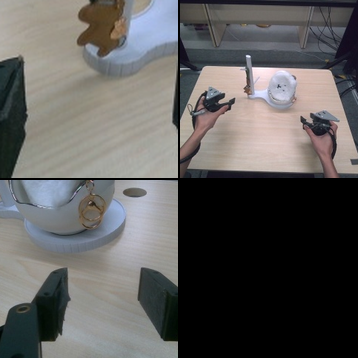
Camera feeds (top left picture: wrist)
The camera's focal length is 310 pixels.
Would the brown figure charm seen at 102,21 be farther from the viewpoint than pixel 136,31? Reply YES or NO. NO.
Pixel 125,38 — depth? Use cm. 26.8 cm.
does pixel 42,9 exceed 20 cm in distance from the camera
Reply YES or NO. YES.
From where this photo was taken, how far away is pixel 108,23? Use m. 0.224 m.
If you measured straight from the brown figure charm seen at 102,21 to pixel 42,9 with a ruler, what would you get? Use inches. 4.5 in.
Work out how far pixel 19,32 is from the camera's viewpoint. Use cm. 28.9 cm.
